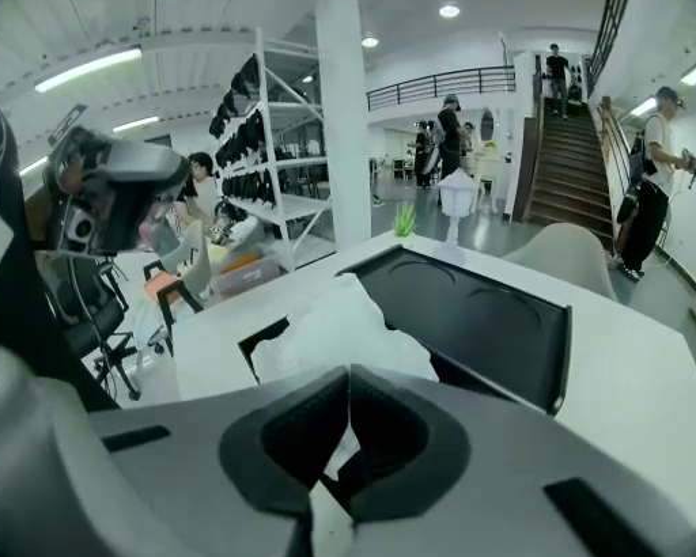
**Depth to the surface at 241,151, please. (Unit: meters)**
About 1.52 m from the camera.

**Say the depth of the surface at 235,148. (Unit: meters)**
The surface at 235,148 sits about 1.56 m away.

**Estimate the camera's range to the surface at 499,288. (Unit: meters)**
Around 0.21 m.

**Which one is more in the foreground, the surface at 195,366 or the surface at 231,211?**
The surface at 195,366 is closer.

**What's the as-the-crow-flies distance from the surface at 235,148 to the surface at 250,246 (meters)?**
Roughly 1.00 m.

